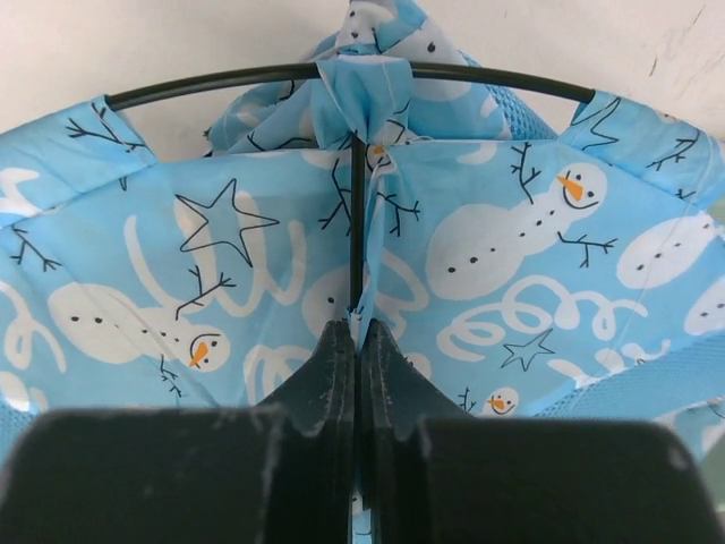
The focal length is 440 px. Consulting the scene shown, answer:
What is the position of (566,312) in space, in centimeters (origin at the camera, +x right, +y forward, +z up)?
(7.8, 16.7, -1.4)

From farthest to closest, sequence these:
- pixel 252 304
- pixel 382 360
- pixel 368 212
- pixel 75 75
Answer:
pixel 75 75 > pixel 252 304 > pixel 368 212 > pixel 382 360

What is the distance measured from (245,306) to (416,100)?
83 mm

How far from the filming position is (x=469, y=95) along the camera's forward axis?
12.6cm

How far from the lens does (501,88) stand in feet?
0.42

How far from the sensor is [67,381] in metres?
0.16

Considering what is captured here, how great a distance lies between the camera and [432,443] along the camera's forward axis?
3.3 centimetres

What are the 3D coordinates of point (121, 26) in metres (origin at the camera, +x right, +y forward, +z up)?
(-0.167, 0.307, 0.173)

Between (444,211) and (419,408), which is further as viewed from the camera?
(444,211)

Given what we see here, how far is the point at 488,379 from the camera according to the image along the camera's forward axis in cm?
17.3

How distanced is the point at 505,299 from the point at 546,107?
28.2 centimetres

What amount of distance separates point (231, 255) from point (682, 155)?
0.15 metres

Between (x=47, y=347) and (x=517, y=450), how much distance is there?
17.2cm

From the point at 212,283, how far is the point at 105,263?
33 millimetres

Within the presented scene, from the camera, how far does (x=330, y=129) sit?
12.1 centimetres

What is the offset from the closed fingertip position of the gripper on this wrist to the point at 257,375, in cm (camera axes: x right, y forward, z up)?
(-3.6, 0.9, -1.8)

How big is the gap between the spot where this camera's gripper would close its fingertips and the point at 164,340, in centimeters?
6.8

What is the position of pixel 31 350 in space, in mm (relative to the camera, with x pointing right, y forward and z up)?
(-116, 154, -27)

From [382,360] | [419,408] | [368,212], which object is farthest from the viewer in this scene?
[368,212]

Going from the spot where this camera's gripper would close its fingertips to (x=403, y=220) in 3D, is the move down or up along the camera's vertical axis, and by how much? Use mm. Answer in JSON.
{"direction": "up", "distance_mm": 34}

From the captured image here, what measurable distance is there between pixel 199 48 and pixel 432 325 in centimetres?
27.9

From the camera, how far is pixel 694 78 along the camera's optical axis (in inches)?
13.77

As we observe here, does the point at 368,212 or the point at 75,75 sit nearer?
the point at 368,212

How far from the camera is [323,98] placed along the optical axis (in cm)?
11.8

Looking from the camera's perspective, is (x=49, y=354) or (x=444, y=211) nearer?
(x=444, y=211)

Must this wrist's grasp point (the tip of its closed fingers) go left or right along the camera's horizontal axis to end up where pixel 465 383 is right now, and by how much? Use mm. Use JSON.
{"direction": "right", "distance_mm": 41}

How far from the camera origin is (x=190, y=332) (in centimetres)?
15.2
